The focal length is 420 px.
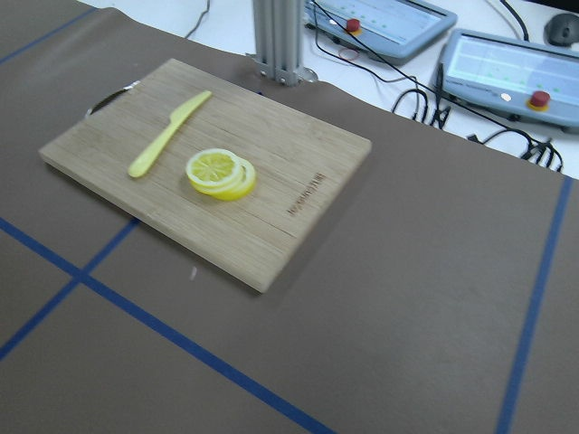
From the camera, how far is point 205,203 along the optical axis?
451 mm

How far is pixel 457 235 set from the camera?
44.7 cm

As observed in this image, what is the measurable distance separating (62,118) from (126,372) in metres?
0.372

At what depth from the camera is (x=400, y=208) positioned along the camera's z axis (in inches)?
18.44

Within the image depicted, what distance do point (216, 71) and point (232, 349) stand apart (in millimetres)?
429

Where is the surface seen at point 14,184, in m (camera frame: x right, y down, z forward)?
(-0.320, -0.036, 0.483)

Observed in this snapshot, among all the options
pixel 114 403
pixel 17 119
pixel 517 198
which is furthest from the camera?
pixel 17 119

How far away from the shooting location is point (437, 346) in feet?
1.218

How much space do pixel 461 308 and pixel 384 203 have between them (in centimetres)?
13.9

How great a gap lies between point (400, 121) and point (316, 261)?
0.253 m

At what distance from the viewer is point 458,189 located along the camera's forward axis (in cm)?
48.8

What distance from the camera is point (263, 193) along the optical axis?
0.461 metres

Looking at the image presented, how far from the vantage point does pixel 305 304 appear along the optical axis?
39.4 centimetres

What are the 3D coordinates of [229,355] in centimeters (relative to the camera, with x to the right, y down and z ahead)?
(-5.3, 12.2, 36.4)

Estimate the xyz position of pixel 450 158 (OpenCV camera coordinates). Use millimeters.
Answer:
(198, -71, 519)

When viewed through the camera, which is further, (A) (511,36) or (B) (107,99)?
(A) (511,36)

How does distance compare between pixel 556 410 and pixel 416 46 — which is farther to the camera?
pixel 416 46

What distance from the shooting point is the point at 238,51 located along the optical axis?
86.0cm

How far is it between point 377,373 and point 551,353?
0.158 m

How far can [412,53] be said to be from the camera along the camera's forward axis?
2.701 ft

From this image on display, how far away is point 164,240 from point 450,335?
295 millimetres

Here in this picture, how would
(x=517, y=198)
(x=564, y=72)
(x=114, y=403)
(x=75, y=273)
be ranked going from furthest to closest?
(x=564, y=72), (x=517, y=198), (x=75, y=273), (x=114, y=403)

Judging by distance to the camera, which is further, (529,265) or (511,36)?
(511,36)
